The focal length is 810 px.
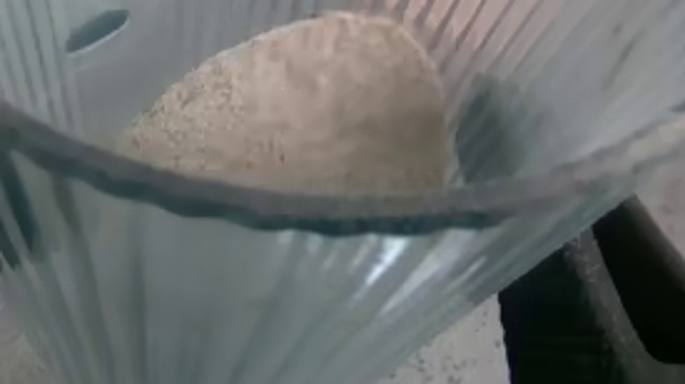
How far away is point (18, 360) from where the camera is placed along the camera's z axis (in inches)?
10.22

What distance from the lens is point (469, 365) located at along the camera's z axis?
0.900 ft

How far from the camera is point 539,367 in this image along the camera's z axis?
0.106m

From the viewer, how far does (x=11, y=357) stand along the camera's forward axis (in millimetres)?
260

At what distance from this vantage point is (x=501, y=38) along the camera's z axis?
0.121 meters

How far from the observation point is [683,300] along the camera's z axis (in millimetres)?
94

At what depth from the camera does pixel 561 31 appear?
111mm

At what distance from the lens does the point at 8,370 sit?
0.846 feet
